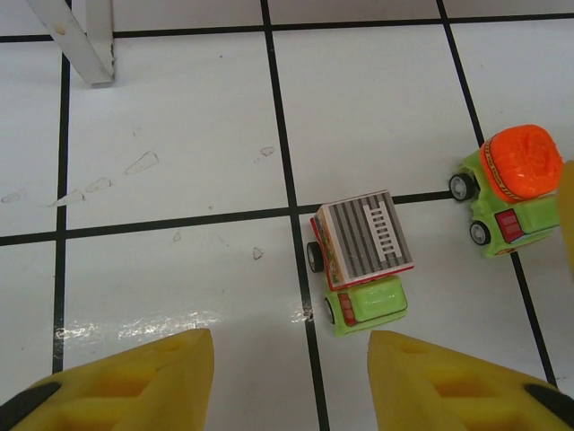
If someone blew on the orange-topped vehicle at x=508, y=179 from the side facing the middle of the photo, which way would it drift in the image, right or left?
right

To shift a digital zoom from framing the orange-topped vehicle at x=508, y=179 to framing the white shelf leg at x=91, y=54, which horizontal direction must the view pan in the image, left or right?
left

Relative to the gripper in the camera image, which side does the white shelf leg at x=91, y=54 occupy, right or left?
left

